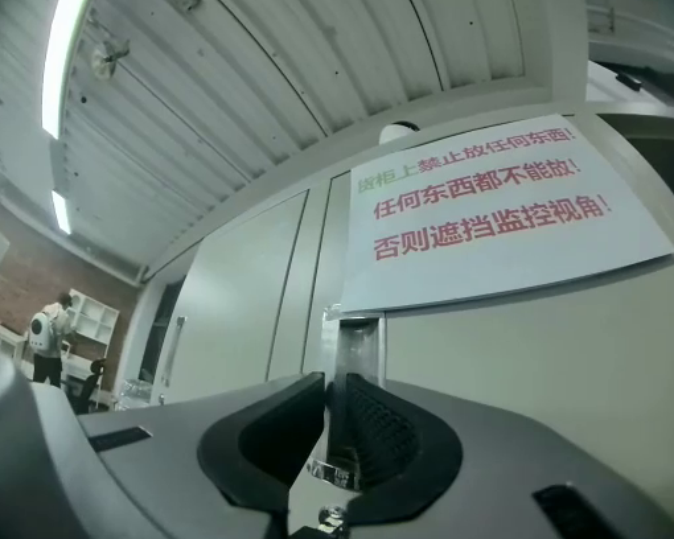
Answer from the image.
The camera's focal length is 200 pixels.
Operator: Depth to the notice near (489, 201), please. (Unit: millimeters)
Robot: 105 mm
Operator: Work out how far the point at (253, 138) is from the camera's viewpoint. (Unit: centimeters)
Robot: 115.1 cm
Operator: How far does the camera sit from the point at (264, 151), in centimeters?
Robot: 124.3 cm
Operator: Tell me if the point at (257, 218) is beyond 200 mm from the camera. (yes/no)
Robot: yes
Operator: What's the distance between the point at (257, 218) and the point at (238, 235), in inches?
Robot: 1.5 in
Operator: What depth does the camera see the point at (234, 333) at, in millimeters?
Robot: 174 mm
